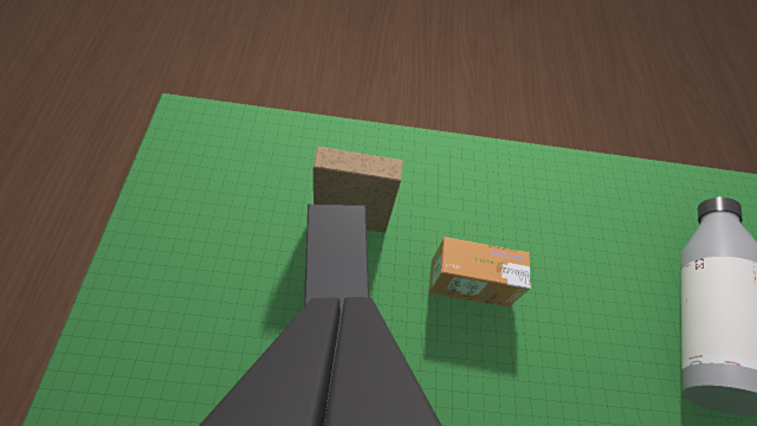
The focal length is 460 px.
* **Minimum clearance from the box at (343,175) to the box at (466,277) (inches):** 1.7
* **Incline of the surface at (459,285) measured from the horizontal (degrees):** 90
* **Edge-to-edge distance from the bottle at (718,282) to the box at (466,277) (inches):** 4.8
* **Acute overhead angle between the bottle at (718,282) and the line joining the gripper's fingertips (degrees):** 71
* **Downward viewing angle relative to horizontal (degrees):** 60
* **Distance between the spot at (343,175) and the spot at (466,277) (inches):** 4.3
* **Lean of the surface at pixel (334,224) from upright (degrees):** 90
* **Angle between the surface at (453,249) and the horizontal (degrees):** 0
